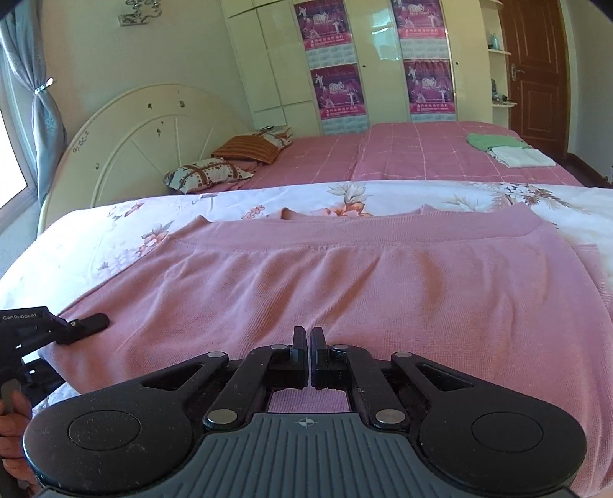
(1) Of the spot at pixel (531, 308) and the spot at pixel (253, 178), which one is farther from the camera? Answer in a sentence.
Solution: The spot at pixel (253, 178) is more distant.
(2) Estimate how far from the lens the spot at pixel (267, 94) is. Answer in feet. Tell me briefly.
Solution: Around 6.8ft.
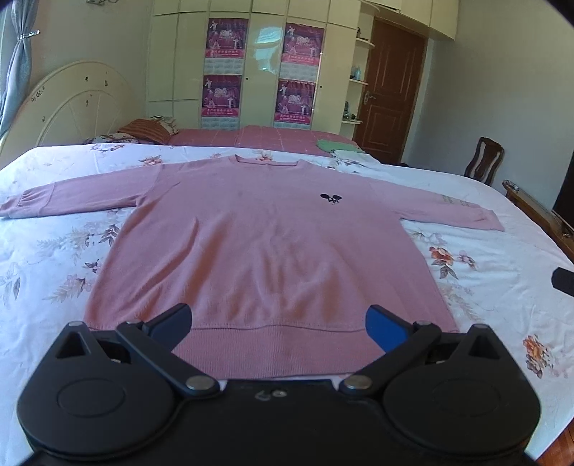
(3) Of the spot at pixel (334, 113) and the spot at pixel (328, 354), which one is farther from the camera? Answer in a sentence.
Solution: The spot at pixel (334, 113) is more distant.
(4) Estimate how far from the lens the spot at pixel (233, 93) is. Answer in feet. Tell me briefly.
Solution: Around 7.5ft.
